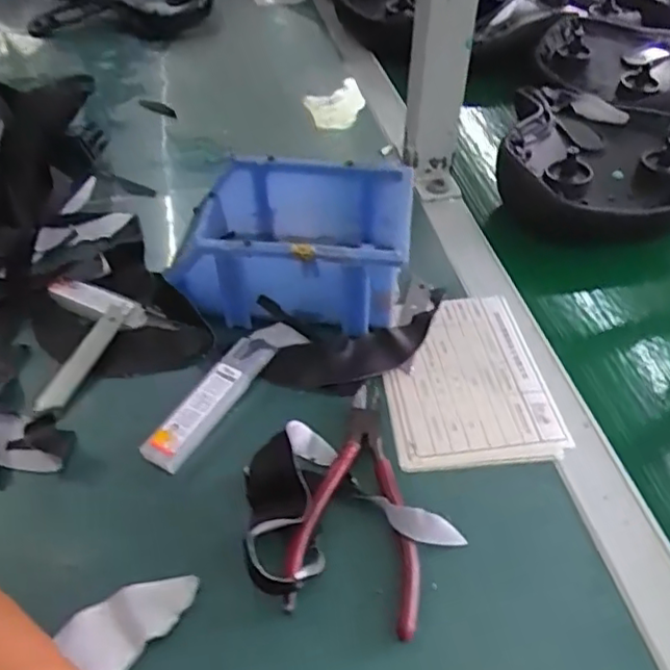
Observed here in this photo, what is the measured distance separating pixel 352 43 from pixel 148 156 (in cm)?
43.1

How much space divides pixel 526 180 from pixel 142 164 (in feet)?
1.420

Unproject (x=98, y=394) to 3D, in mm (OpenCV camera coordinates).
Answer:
(-161, 41, 448)

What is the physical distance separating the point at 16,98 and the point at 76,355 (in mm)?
379

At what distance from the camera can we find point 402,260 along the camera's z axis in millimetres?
438

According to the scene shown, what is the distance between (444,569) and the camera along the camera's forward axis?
0.363 metres

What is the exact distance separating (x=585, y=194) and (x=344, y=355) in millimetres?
284

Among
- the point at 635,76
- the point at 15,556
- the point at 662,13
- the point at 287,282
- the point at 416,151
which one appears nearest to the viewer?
the point at 15,556

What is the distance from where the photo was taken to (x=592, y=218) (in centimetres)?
58.4

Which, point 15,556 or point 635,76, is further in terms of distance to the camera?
point 635,76

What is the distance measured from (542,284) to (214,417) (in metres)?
0.411

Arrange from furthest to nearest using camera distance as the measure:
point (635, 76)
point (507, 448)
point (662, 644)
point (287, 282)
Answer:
1. point (635, 76)
2. point (287, 282)
3. point (507, 448)
4. point (662, 644)

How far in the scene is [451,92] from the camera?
0.586m

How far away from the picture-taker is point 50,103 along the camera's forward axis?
0.661 m

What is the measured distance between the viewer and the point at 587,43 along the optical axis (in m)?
0.782

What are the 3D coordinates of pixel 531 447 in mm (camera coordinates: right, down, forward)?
(125, 72, 418)

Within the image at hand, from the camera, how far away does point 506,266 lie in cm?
68.3

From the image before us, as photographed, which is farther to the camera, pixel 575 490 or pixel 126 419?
pixel 126 419

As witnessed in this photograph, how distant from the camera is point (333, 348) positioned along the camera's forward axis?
0.470m

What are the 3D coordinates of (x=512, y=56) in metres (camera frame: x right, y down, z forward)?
(0.242, -0.380, 0.896)

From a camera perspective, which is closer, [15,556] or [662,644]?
[662,644]

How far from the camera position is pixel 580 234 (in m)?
0.608

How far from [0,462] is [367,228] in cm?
32.8
